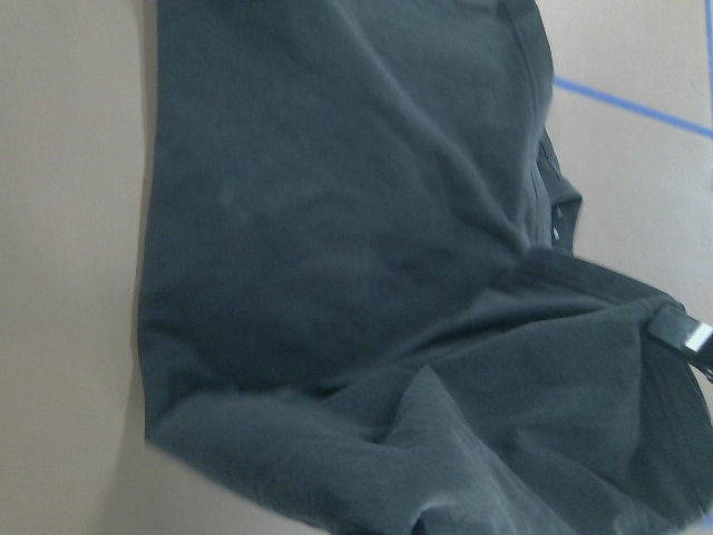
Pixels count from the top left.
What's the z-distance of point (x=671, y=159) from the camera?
55 cm

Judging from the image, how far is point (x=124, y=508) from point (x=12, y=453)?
7 cm

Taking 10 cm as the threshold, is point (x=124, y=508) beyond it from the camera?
Yes

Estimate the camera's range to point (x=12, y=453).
29 cm

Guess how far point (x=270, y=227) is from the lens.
35 cm

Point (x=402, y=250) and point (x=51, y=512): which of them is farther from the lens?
Point (x=402, y=250)

